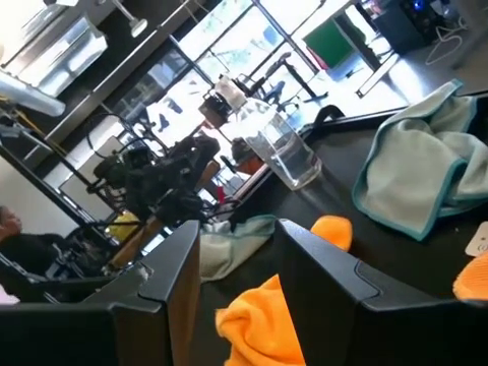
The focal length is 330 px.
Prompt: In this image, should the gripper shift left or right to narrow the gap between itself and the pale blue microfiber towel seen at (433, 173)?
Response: Right

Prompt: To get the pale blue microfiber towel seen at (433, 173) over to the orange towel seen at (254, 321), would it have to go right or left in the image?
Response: Left

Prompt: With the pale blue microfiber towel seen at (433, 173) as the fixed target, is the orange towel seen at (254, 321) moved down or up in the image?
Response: Up

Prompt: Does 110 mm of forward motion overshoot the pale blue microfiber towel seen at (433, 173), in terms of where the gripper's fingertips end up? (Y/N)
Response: N

